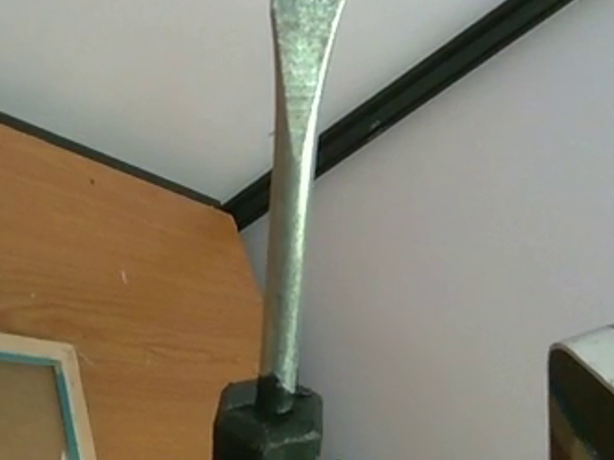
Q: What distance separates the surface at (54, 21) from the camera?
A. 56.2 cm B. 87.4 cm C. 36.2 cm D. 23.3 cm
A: A.
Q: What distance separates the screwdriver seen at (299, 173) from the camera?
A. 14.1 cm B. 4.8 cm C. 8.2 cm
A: C.
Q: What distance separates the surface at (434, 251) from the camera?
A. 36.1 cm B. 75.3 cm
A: B.
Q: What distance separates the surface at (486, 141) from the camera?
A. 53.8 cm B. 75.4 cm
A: B.
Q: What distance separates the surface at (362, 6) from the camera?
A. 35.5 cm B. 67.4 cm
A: B.
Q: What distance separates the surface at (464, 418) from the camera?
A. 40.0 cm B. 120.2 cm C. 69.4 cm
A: C.
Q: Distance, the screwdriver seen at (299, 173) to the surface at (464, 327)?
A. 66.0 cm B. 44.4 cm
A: A.
